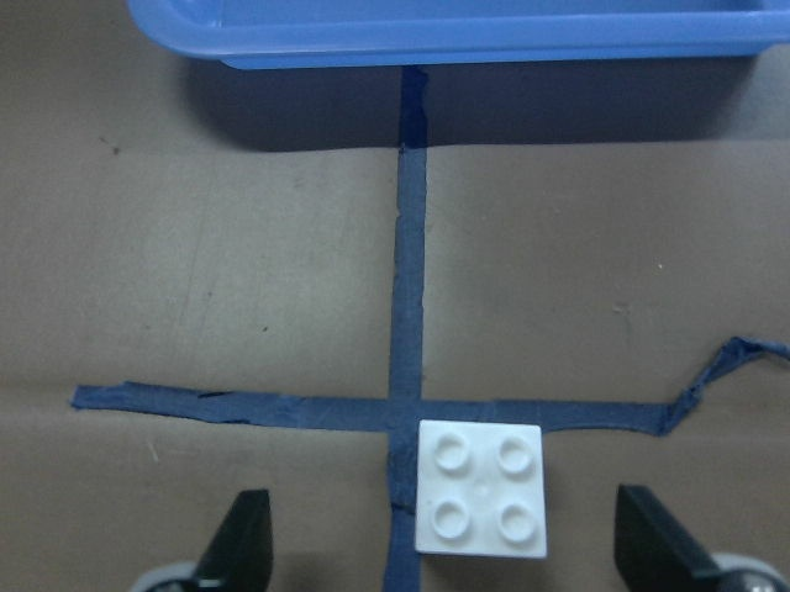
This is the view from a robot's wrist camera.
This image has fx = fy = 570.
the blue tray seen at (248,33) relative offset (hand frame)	6.1 centimetres left / 14.2 centimetres up / 4.0 centimetres forward
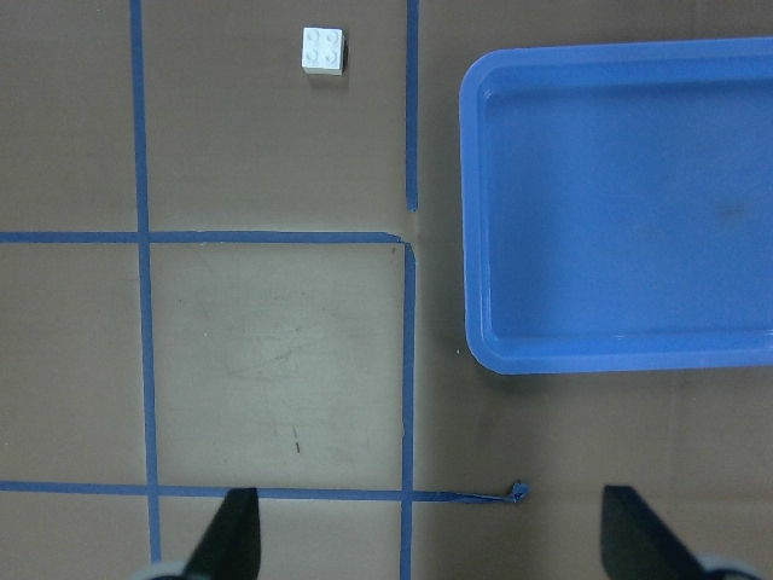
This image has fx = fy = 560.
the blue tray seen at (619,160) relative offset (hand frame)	18.4 centimetres right / 13.6 centimetres up / 33.4 centimetres forward
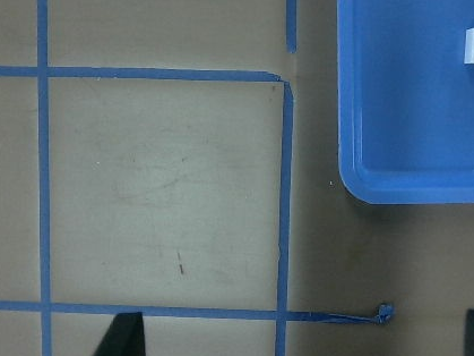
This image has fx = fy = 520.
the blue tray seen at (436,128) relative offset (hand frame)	15.1 centimetres right / 2.0 centimetres up / 34.7 centimetres forward
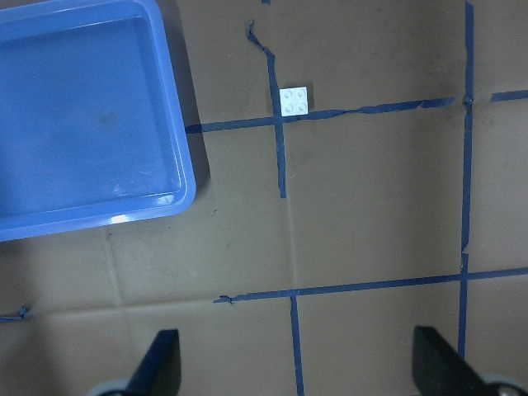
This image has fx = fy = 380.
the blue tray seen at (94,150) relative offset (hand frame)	23.4 centimetres left / 8.8 centimetres up / 34.1 centimetres forward
